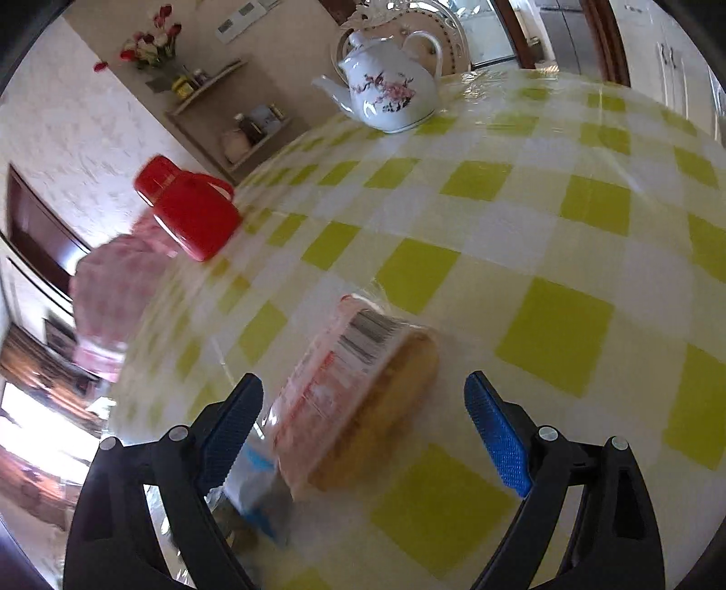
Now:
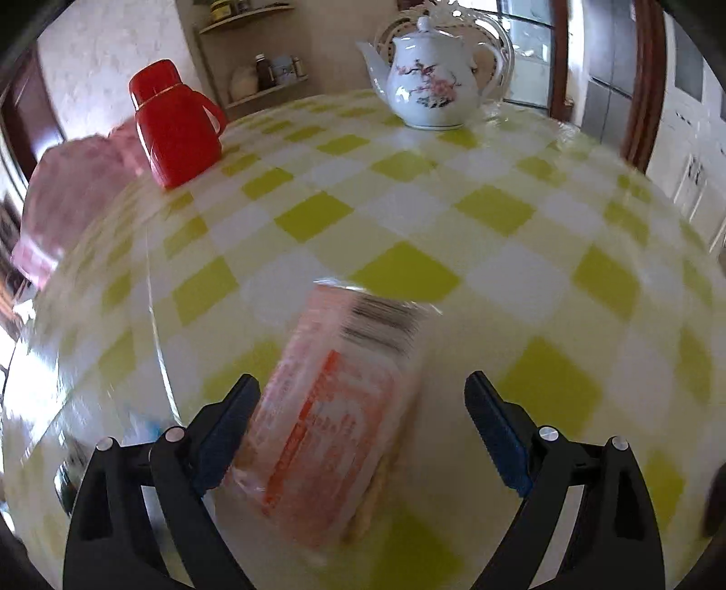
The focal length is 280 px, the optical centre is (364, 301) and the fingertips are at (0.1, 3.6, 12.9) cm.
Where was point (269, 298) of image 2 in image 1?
[313, 321]
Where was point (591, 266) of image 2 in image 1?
[576, 195]
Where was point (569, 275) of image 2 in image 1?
[555, 212]
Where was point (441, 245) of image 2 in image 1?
[436, 231]
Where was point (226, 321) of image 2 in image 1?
[285, 349]
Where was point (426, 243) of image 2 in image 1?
[424, 233]
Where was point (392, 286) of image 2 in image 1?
[404, 281]
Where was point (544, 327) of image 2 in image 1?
[539, 270]
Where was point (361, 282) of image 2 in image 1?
[379, 285]
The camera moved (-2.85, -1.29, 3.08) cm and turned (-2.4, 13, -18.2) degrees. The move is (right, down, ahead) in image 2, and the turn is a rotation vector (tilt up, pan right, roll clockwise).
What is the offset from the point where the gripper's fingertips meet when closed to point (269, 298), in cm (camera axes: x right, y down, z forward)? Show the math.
Match in image 1: (313, 321)
Lens distortion: too large to triangulate
Estimated depth ≈ 17.9 cm
Right of the camera ≈ -6.4 cm
Down from the camera ≈ -0.2 cm
From the fingertips = (right, down, depth) − fingertips = (-6.4, -0.2, 17.9) − (0.1, 3.6, 12.9) = (-6.5, -3.8, 5.0) cm
If I closed now, would that point be between the fingertips? no
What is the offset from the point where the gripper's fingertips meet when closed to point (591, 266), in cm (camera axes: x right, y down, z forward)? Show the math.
Match in image 1: (576, 195)
Lens distortion: large, but it has little effect on this depth
Without the rotation = (576, 195) rotated by (2.4, -13, 18.2) degrees = (512, 251)
Disparity in x = 512 − 591 = -79 px
Pixels from centre = 512 − 364 = 148 px
Depth = (focal length × move right − pixels from centre × move ahead) ÷ disparity = (280 × (-2.85) − 148 × 3.08) ÷ (-79) = (-798 − 455.84) ÷ (-79) = -1253.84 ÷ (-79) = 15.9 cm
Right of the camera ≈ 17.2 cm
Down from the camera ≈ -2.7 cm
From the fingertips = (right, down, depth) − fingertips = (17.2, -2.7, 15.9) − (0.1, 3.6, 12.9) = (17.1, -6.3, 3.0) cm
If I closed now, would that point be between the fingertips? no
